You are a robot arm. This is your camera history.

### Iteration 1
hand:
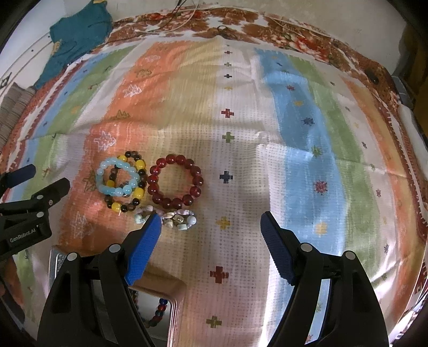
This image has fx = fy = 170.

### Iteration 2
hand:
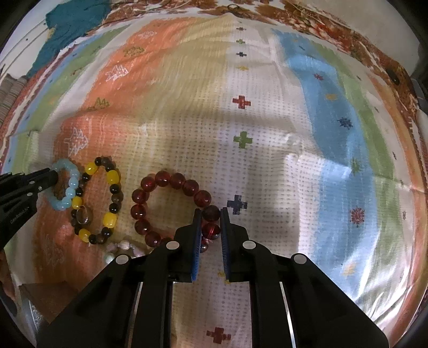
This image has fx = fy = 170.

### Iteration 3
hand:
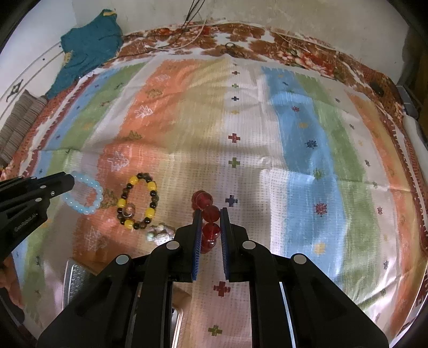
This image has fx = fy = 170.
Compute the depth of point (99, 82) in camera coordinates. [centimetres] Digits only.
40.9
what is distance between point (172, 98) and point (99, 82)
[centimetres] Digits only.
36.2
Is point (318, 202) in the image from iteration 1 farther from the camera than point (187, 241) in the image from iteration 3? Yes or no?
yes
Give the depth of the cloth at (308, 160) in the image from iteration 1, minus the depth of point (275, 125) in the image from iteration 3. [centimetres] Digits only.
-6.9
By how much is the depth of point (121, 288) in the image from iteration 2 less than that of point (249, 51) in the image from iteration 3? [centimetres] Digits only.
42.8
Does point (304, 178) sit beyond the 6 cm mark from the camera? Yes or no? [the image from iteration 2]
yes
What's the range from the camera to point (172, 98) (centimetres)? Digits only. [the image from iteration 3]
32.7
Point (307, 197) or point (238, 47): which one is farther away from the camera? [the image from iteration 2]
point (238, 47)
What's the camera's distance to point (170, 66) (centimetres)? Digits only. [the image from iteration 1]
30.8
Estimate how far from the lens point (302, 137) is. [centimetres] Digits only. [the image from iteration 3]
27.0
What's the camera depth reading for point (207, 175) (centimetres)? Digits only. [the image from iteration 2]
13.7
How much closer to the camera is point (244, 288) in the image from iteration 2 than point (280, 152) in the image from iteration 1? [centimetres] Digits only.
10.9
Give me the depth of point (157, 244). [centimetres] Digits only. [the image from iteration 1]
16.9
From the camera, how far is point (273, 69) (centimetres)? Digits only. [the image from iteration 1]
32.4
